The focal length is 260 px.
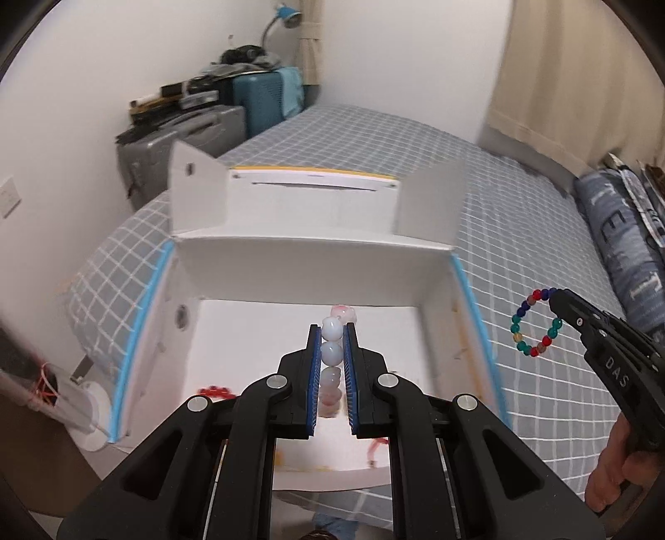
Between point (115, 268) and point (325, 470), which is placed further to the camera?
point (115, 268)

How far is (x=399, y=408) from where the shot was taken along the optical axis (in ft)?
0.21

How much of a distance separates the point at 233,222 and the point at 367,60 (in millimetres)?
1070

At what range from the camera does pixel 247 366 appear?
0.29 m

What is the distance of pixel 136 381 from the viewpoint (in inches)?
6.42

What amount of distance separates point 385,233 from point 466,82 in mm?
965

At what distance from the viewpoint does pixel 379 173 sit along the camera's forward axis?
0.72m

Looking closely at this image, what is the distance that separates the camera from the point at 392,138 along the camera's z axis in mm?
905

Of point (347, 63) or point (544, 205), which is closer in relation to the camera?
point (544, 205)

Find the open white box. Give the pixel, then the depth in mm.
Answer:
[291,269], 303 mm

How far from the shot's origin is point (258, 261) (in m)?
0.29

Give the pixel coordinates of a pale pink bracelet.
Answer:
(331, 352)

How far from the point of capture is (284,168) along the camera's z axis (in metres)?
0.46

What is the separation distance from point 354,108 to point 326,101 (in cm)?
18.3

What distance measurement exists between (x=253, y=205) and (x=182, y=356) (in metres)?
0.31

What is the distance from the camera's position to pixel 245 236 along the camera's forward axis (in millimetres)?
262

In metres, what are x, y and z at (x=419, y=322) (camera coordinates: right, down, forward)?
(0.129, 0.074, 0.355)

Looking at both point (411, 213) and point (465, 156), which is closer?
point (411, 213)

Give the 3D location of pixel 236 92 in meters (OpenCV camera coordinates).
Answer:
(-0.368, -0.702, 0.763)
